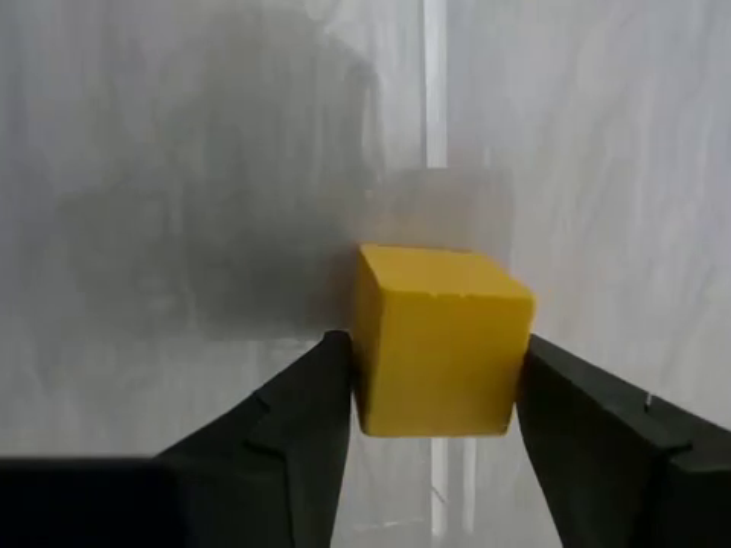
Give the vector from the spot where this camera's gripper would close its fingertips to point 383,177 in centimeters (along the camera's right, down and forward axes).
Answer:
(-0.8, -4.1, 0.7)

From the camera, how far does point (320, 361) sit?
0.09 meters

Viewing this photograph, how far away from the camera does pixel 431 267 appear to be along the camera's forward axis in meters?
0.10

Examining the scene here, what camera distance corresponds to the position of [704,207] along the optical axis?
0.13m

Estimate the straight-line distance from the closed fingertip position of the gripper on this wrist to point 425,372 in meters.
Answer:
0.02

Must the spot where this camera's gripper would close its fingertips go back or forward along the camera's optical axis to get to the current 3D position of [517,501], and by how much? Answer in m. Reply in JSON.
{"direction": "forward", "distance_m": 0.045}

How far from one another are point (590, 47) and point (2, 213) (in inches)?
5.40

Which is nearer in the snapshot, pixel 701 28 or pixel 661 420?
pixel 661 420

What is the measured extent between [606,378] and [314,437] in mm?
48

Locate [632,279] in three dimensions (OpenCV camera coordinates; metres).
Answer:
(0.075, 0.001, 0.136)

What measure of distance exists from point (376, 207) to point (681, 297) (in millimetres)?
94

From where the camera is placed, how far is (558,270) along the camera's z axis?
13.1 centimetres

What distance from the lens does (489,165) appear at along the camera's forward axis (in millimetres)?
120

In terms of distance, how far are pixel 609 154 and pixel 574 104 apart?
17 millimetres

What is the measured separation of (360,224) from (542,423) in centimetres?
6.0

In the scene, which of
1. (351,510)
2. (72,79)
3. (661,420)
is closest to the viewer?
(661,420)

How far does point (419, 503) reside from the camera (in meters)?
0.15

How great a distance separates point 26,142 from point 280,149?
0.170ft

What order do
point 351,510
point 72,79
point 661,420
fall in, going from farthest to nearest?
point 351,510
point 72,79
point 661,420

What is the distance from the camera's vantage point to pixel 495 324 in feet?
0.29

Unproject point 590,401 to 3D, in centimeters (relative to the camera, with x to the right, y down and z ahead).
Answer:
(3.3, 1.9, 7.2)

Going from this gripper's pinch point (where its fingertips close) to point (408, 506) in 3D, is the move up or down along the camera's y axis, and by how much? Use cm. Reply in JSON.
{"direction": "down", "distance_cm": 5.1}

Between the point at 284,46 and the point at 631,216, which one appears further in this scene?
the point at 631,216

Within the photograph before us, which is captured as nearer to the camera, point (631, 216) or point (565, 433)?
point (565, 433)

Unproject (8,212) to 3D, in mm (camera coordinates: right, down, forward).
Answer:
(-76, -13, 106)

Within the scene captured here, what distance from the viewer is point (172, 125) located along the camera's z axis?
0.347ft

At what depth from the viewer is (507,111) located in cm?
11.6
